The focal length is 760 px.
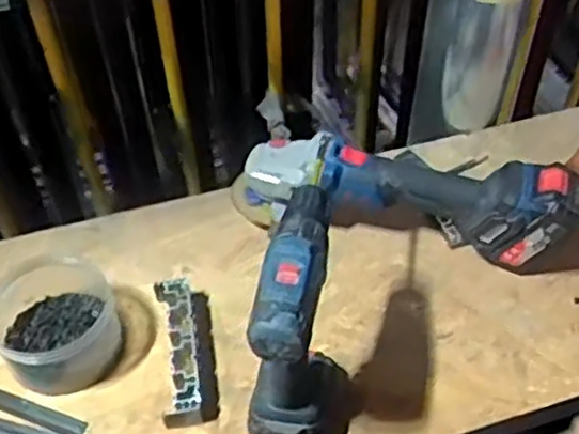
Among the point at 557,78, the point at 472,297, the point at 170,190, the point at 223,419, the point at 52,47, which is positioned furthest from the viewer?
the point at 557,78

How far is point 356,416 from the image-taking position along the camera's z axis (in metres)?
0.721

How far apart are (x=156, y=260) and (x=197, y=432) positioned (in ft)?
0.695

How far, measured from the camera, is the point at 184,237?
2.824 ft

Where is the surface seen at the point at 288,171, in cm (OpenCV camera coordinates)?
(0.0, -4.8, 81.8)

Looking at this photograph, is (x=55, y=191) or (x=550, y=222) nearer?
(x=550, y=222)

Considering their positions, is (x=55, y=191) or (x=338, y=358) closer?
(x=338, y=358)

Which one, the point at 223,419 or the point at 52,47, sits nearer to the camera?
the point at 223,419

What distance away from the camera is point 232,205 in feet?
2.886

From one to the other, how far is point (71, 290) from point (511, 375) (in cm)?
45.5

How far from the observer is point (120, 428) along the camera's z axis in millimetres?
719

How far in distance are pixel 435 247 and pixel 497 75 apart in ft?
1.208

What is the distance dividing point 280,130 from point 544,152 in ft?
1.222

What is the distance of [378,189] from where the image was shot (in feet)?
2.650

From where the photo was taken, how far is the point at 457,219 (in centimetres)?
81.5

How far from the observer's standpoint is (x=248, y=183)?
33.70 inches

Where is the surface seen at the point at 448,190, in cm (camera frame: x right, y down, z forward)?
(16.7, -2.8, 79.7)

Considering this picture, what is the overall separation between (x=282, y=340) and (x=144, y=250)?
34.7cm

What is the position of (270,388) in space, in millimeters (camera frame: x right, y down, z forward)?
(-16, 150, 664)

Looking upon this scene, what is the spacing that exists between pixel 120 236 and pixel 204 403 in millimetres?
240

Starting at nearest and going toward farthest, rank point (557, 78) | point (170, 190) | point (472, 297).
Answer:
point (472, 297) → point (170, 190) → point (557, 78)

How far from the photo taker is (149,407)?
0.732 meters

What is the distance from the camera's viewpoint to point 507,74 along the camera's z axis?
1134 millimetres
